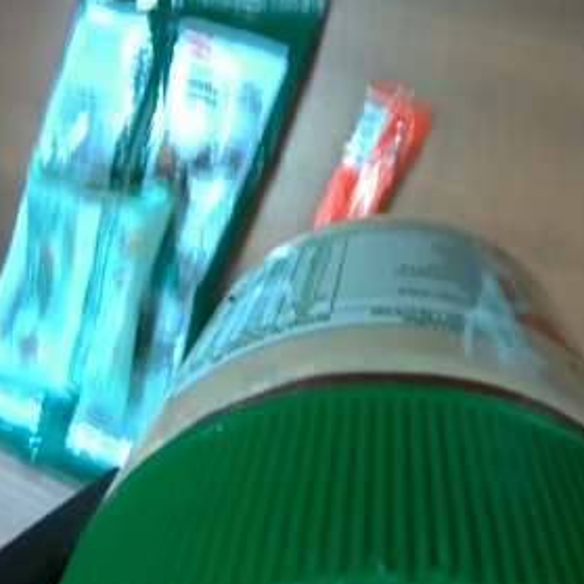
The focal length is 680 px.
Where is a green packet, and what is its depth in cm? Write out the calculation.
Location: (199, 17)
Opposite edges: (30, 172), (242, 230)
Size in pixels = √((242 − 30)² + (230 − 172)²) = 220 px
Physical size ≈ 11.2 cm
Depth = focal length × physical size / size in pixels = 680 × 11.2 / 220 = 34.6 cm
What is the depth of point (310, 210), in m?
0.349
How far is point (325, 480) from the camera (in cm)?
6.2
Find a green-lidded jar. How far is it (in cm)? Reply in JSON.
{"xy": [390, 476], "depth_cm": 6.2}
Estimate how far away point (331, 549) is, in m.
0.055
